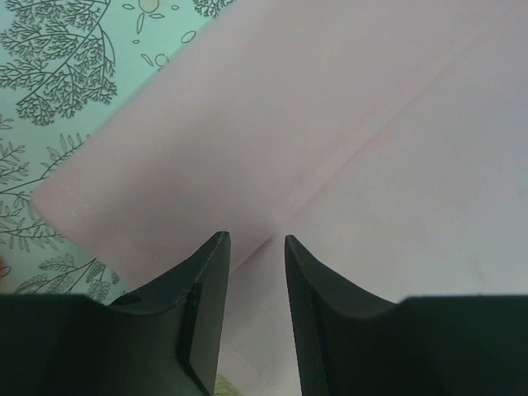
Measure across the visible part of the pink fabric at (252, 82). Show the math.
True span ≈ 9.3 cm
Endpoints: (204, 31), (336, 170)
Apparent span = √((336 − 204)² + (170 − 31)²) = 192 px
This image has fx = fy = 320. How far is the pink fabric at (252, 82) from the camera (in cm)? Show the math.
Depth = focal length × true span / apparent span = 320 × 9.3 / 192 = 15.5 cm
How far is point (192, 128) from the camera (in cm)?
15.7
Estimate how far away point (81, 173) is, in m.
0.155
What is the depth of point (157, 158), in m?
0.157
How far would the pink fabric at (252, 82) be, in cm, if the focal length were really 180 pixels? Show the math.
Depth = focal length × true span / apparent span = 180 × 9.3 / 192 = 8.7 cm
